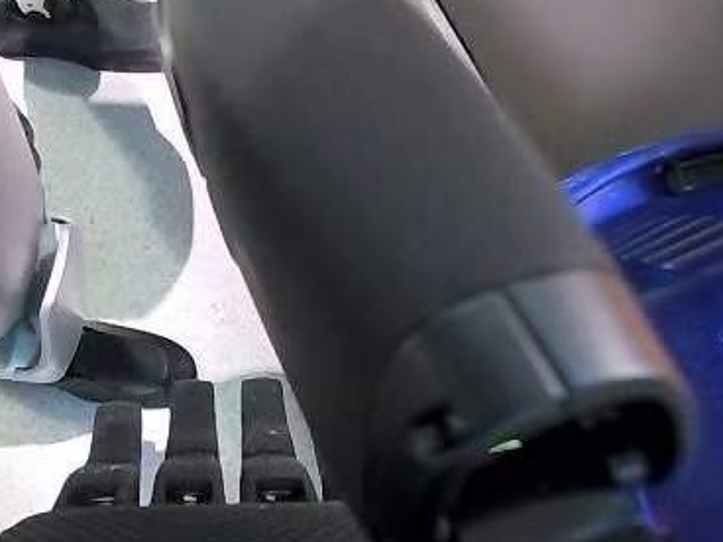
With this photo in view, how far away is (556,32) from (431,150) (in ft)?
1.844

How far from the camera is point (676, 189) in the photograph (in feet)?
0.973

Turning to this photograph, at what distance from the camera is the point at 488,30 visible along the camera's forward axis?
0.643 metres

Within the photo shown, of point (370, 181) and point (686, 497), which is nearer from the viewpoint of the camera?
point (370, 181)

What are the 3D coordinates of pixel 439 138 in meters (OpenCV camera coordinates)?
(0.007, -0.013, 0.065)

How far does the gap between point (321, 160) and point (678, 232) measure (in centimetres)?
33.2

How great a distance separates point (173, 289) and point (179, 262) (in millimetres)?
26

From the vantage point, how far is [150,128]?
0.536m

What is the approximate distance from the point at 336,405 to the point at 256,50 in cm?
4.3

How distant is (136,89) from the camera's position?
1.772 ft

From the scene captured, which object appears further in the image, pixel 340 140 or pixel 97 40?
pixel 97 40

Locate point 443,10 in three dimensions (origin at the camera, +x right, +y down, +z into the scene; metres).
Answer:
(0.079, -0.269, 0.684)

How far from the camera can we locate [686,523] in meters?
0.462

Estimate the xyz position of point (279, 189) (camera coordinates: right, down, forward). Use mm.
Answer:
(-9, -9, 67)

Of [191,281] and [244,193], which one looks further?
[191,281]

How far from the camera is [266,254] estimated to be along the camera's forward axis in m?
0.069

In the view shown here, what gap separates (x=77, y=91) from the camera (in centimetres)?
52.2

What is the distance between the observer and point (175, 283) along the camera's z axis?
0.511 m

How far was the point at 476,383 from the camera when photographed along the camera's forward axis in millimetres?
54

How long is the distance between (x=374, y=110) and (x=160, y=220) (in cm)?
48.8

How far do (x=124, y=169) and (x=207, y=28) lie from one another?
1.585 ft
